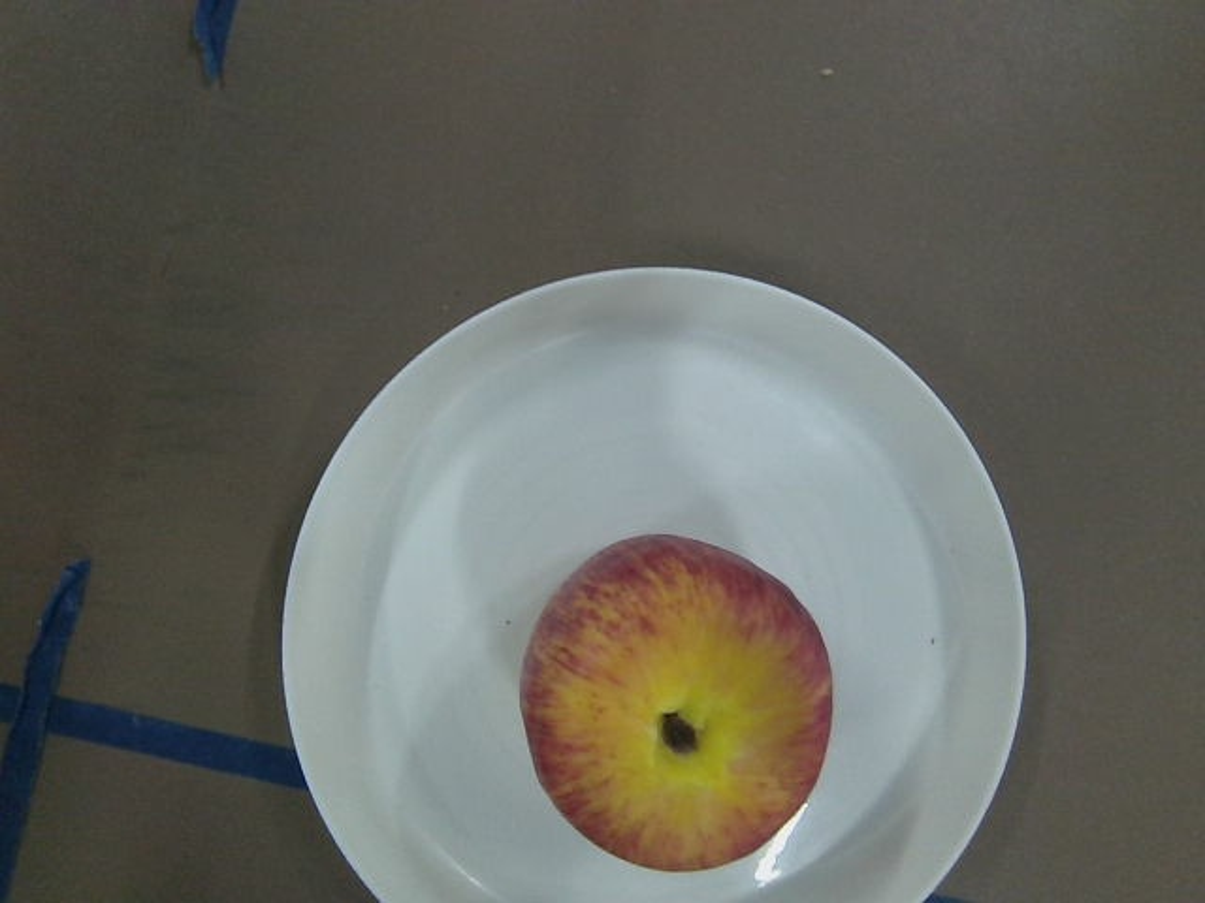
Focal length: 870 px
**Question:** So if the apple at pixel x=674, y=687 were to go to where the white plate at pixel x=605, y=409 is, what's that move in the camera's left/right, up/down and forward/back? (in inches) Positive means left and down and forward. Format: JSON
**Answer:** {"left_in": 0.5, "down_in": -2.3, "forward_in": 2.2}

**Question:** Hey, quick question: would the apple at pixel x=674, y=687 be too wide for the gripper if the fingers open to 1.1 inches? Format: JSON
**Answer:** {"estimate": true}

